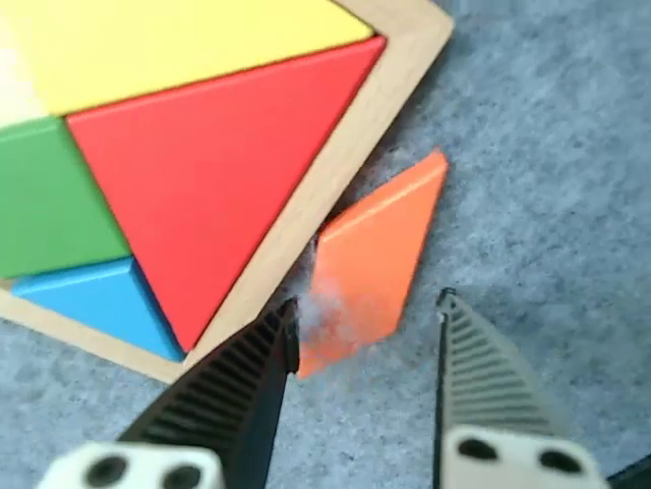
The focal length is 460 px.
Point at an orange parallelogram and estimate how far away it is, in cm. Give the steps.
Location: (375, 250)
Endpoints: (316, 246), (413, 277)
Size in pixels = sqrt((413 - 316)^2 + (277 - 246)^2) = 102 px
True size: about 2.6 cm
Distance = focal length * true size / size in pixels = 460 * 2.6 / 102 = 11.7 cm
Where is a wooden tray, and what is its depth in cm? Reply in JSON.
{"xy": [381, 97], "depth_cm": 9.6}
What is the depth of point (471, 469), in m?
0.07
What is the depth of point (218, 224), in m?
0.11
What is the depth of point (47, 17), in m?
0.09
